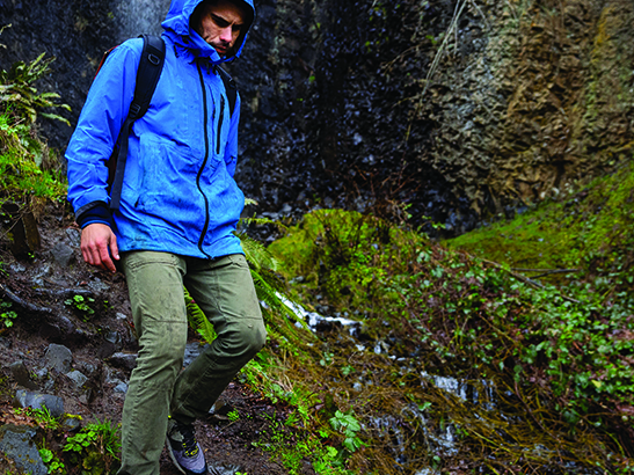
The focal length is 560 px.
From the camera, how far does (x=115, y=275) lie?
4.69 m

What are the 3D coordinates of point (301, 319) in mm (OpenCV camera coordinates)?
(-199, 953, 6479)

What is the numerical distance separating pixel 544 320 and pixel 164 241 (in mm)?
4907

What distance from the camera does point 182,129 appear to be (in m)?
2.84

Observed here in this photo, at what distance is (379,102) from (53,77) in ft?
21.9

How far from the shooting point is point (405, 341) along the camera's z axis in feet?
21.5

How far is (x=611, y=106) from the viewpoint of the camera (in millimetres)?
9688

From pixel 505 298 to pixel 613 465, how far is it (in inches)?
83.0

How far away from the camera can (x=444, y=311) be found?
6662 mm

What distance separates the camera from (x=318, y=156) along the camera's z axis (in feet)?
42.7

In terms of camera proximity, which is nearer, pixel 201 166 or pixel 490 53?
pixel 201 166

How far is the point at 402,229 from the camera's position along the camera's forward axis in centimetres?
822

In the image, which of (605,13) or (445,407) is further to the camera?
(605,13)

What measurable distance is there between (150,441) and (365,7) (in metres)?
11.8

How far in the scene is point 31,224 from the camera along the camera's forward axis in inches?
166

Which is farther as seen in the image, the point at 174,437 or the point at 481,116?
the point at 481,116

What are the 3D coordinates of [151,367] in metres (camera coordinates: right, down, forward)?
(-0.78, 0.61, 2.53)

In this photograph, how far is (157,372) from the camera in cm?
253

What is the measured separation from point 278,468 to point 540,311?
391cm

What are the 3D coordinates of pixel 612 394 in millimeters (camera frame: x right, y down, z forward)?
(2717, 1471, 5513)

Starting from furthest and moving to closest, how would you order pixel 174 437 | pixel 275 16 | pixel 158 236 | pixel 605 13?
pixel 275 16 > pixel 605 13 > pixel 174 437 > pixel 158 236

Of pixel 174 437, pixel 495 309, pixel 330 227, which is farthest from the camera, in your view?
pixel 330 227

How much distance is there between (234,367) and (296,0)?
1297cm
